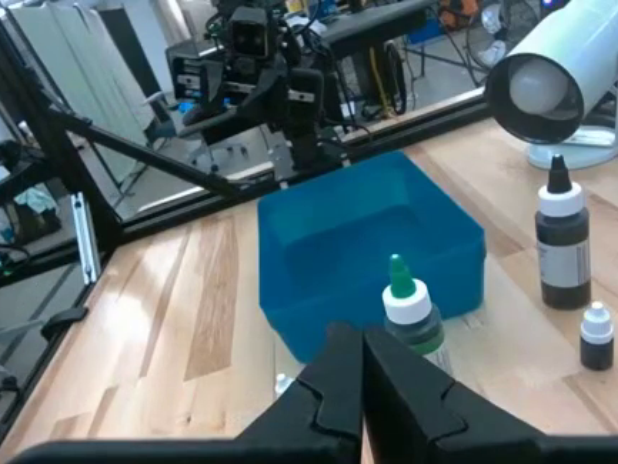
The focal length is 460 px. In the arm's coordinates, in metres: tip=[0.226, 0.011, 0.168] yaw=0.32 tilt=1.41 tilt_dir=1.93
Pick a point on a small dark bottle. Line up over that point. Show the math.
Small dark bottle: at (561, 216)
Where the gripper would land: below the image
Error right in the image ≈ 0.136 m
Error up in the image ≈ 0.200 m
Image right, in the arm's axes = (cos(yaw), sin(yaw)) = (cos(0.32), sin(0.32)) = (0.949, 0.315)
Image up, in the arm's axes = (-sin(yaw), cos(yaw)) = (-0.315, 0.949)
Move = error right × image right + error up × image up = 0.136 × (0.949, 0.315) + 0.200 × (-0.315, 0.949) = (0.066, 0.233) m
Target = tip + move = (0.226, 0.011) + (0.066, 0.233) = (0.292, 0.244) m
Distance to move = √(0.066² + 0.233²) = 0.242 m
Lined up before the move (within 0.02 m)? 0.242 ≥ 0.02, so no
